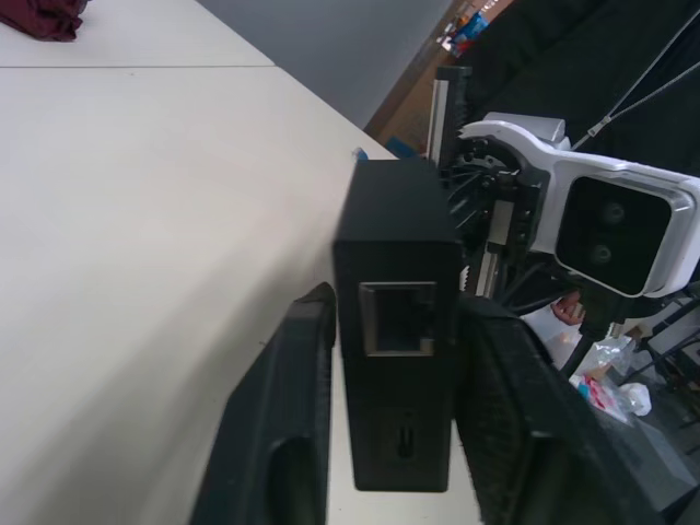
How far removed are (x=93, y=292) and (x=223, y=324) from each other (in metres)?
0.06

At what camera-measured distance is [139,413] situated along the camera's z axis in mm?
159

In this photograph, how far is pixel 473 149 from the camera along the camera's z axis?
0.19 metres

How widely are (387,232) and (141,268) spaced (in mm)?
170

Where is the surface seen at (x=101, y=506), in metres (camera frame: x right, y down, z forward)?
(-0.077, 0.075, 0.133)

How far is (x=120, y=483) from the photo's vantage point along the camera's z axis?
14.0 cm

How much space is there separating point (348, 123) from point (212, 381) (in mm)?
560

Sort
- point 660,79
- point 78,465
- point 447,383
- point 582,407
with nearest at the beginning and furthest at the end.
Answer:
point 582,407 < point 447,383 < point 78,465 < point 660,79

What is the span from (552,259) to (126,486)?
0.19 meters

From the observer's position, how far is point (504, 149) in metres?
0.18

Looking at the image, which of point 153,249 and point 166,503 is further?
point 153,249

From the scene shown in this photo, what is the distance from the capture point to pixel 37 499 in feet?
0.41

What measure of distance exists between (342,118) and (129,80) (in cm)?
38.2

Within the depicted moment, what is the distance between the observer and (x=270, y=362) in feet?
0.23

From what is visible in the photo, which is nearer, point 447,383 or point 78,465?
point 447,383

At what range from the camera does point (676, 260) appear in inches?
5.66

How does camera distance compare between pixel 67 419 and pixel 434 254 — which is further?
pixel 67 419

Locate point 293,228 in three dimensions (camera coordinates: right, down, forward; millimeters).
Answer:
(-41, -27, 318)

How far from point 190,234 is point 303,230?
9.5 centimetres

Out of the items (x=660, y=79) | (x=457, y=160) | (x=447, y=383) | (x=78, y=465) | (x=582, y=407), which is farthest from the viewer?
(x=660, y=79)

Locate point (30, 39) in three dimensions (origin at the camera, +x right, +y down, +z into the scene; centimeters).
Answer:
(-21.9, -15.5, 29.3)

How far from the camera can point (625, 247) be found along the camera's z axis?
0.15 m

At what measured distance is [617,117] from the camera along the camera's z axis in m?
0.67
